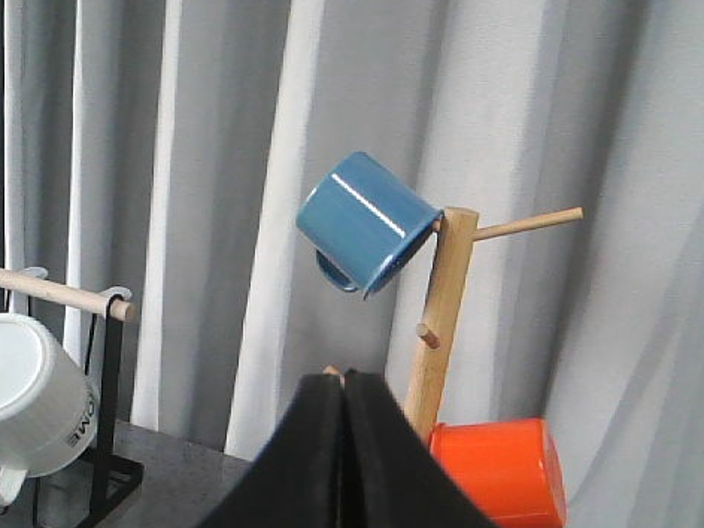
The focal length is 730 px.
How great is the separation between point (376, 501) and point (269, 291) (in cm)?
55.3

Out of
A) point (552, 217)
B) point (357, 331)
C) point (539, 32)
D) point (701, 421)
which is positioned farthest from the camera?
point (357, 331)

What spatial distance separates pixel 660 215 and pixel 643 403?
0.14 meters

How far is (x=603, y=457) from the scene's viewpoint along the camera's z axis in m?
0.57

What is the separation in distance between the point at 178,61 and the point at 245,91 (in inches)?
2.44

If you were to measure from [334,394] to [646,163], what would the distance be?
0.47 m

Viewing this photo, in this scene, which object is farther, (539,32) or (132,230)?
(132,230)

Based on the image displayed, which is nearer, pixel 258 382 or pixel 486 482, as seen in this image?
pixel 486 482

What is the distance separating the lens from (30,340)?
46.6cm

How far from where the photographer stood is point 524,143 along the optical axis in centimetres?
52.4

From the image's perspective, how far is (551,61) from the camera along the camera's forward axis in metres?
0.51

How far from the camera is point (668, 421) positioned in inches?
21.47

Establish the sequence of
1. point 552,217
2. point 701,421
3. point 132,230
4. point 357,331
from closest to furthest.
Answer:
point 552,217 → point 701,421 → point 357,331 → point 132,230

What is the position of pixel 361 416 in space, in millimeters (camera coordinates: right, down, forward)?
(1, 20, 98)

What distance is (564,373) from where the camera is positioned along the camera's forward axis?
577 mm

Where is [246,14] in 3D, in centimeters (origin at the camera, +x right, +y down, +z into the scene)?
(-9.0, -21.3, 62.3)

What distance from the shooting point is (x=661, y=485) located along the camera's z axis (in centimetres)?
56.4

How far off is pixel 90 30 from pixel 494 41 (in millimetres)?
353

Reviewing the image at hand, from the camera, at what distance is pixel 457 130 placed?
552mm

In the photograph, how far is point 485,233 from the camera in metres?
0.44

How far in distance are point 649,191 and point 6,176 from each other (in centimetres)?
57.3

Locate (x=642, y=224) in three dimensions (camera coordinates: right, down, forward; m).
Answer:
(0.204, -0.028, 0.522)
